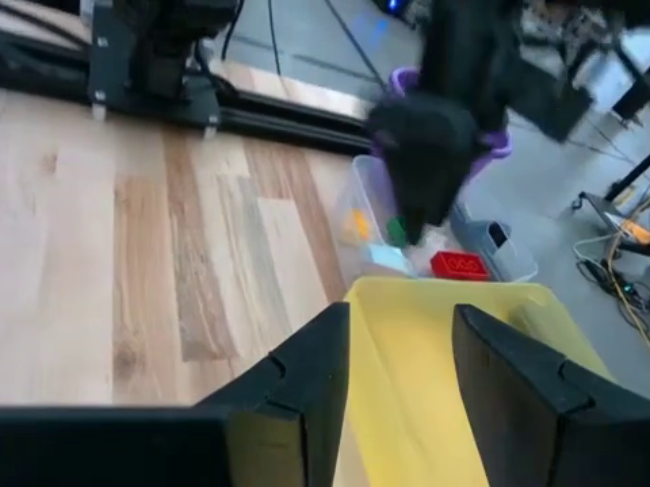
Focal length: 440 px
<question>Estimate the camera's range to the red brick at column 458, row 264.
Options: 487 millimeters | 700 millimeters</question>
<answer>487 millimeters</answer>
<question>Estimate the camera's range to the spot at column 431, row 415.
Options: 259 millimeters | 366 millimeters</question>
<answer>366 millimeters</answer>
<question>Estimate the camera's range to the spot at column 530, row 407.
Options: 121 millimeters | 65 millimeters</question>
<answer>65 millimeters</answer>
<question>Estimate the camera's range to the spot at column 293, row 286.
Options: 406 millimeters | 237 millimeters</question>
<answer>406 millimeters</answer>
<question>Estimate the camera's range to the spot at column 266, row 45.
Options: 5490 millimeters | 2915 millimeters | 1548 millimeters | 822 millimeters</question>
<answer>2915 millimeters</answer>
